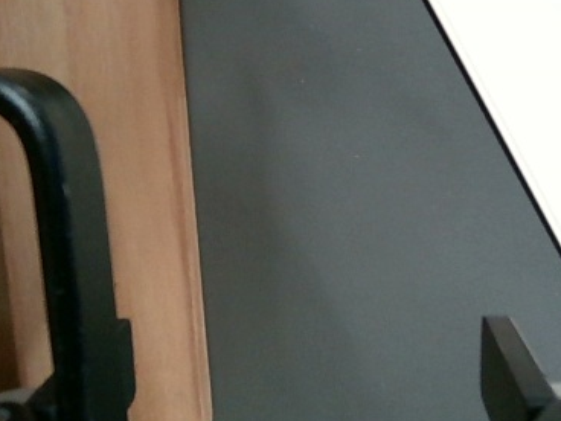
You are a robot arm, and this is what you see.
You're trying to reach the long thin black handle at (52, 128). Move left or right? Answer: Left.
